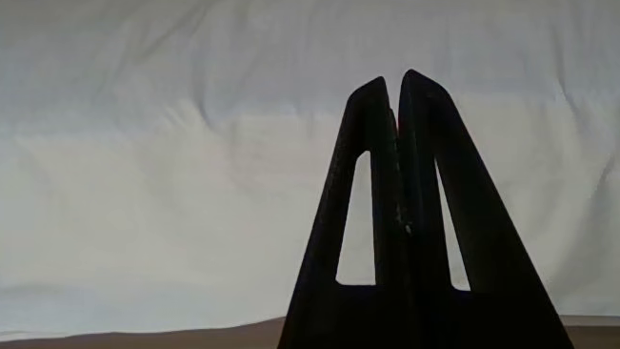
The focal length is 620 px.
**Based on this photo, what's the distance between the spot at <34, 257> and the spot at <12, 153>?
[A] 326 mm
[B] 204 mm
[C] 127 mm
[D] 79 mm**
C

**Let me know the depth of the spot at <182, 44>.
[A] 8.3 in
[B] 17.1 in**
B

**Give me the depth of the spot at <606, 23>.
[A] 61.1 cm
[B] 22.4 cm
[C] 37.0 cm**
C

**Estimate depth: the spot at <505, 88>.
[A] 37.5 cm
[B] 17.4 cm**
A

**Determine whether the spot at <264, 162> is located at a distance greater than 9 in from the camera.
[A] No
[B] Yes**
B

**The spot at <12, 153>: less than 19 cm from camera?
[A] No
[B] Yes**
A

